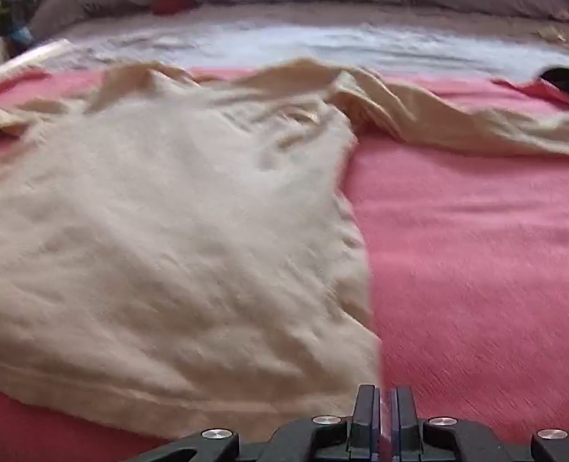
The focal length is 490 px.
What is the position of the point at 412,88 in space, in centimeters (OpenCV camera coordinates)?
(11.7, -13.8, 45.7)

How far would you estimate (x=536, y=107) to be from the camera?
1.753ft

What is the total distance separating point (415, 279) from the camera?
25.8 centimetres

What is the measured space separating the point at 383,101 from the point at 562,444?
43.2 centimetres

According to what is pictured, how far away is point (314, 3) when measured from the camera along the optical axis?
44.70 inches

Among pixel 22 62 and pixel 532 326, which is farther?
pixel 22 62

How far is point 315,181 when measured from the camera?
1.097ft

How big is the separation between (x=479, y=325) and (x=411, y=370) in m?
0.043

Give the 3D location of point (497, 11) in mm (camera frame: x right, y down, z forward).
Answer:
(472, -533, 1030)

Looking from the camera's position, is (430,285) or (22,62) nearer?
(430,285)

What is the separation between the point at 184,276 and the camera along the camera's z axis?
263mm

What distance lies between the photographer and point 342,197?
0.335 meters

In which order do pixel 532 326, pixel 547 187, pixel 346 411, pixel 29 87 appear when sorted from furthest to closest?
pixel 29 87 → pixel 547 187 → pixel 532 326 → pixel 346 411

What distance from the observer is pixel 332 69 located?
558mm

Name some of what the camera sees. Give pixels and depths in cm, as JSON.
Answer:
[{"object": "pale lilac-grey quilted sheet", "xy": [322, 41], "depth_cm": 82.1}]

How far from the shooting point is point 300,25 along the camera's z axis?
0.931m

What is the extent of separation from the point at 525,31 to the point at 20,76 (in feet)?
3.213

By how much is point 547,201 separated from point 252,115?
29.2 cm
